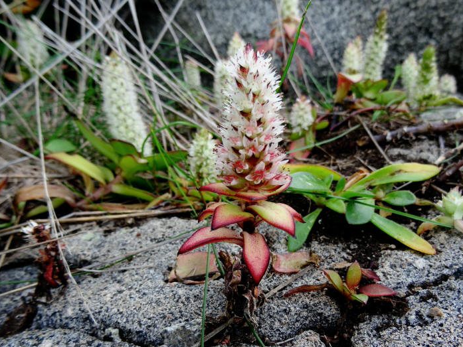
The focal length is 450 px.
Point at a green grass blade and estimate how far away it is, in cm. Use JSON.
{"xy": [203, 324], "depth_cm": 14.3}
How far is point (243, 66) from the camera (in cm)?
13.3
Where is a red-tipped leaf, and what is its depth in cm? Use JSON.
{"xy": [210, 238], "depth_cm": 14.2}
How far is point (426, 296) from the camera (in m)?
0.163
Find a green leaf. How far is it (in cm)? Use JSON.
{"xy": [398, 174], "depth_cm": 20.5}
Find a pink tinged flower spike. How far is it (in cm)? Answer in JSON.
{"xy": [250, 130], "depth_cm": 13.6}
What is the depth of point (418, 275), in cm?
17.2
